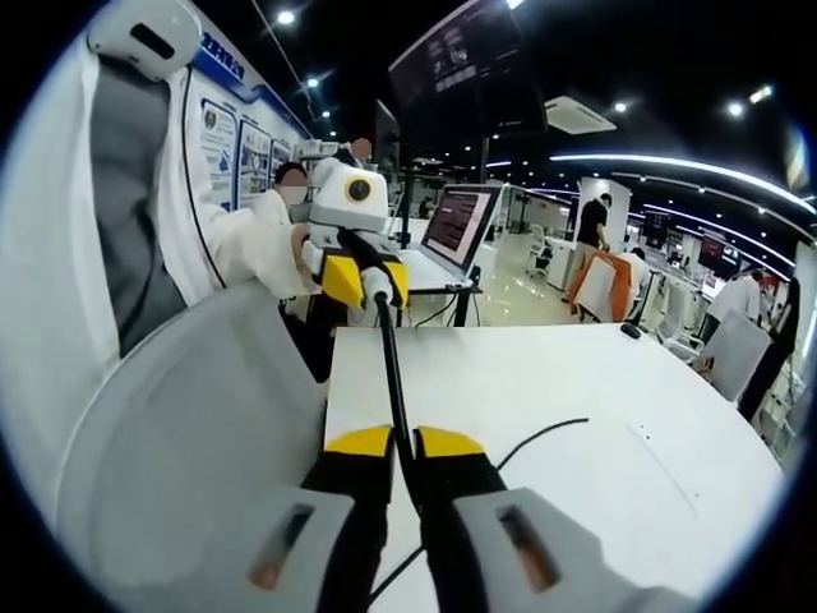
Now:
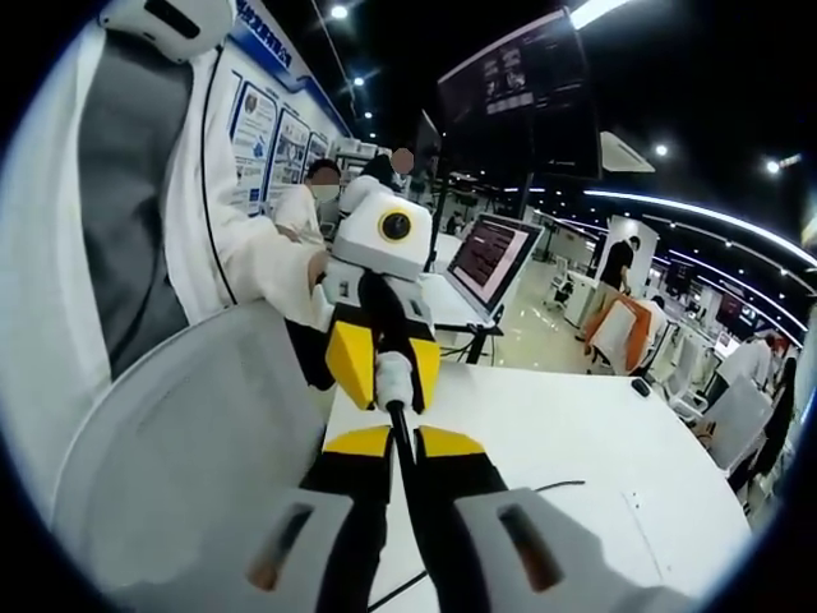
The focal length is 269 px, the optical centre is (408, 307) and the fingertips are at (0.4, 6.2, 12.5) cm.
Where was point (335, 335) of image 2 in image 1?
[327, 264]
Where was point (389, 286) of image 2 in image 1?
[361, 238]
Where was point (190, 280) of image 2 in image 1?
[185, 269]
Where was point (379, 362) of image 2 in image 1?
[364, 275]
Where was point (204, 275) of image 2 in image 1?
[197, 264]
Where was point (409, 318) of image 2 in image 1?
[380, 253]
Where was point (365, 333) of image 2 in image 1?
[350, 261]
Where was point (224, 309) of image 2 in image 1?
[216, 292]
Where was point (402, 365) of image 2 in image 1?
[381, 274]
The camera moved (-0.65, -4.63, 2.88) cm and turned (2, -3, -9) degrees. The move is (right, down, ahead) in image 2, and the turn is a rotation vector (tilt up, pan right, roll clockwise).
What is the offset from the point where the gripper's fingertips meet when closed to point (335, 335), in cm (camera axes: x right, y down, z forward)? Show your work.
Match in image 1: (327, 264)
Lens distortion: small
Corrected for the turn = (327, 264) rotated by (-2, 3, 9) degrees = (349, 263)
Shift in y = 263 - 335 = -72 px
Pixels from centre = 263 - 307 = -44 px
Depth = (focal length · move down - pixels from centre · move ahead) / shift = (269 · (-4.63) - (-44) · 2.88) / (-72) = (-1245.47 - (-126.72)) / (-72) = -1118.75 / (-72) = 15.5 cm
Right of the camera ≈ -4.4 cm
Down from the camera ≈ 1.7 cm
Offset = (right, down, depth) - fingertips = (-4.4, 1.7, 15.5) - (0.4, 6.2, 12.5) = (-4.8, -4.5, 3.0) cm
If I closed now, would that point be between the fingertips? no
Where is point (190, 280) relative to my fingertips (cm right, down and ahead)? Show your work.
Match in image 1: (185, 269)
Lens distortion: too large to triangulate
Depth by eye ≈ 21.2 cm
Right of the camera ≈ -22.6 cm
Down from the camera ≈ -2.8 cm
Offset = (right, down, depth) - fingertips = (-22.6, -2.8, 21.2) - (0.4, 6.2, 12.5) = (-23.0, -9.0, 8.7) cm
If I closed now, would that point be between the fingertips? no
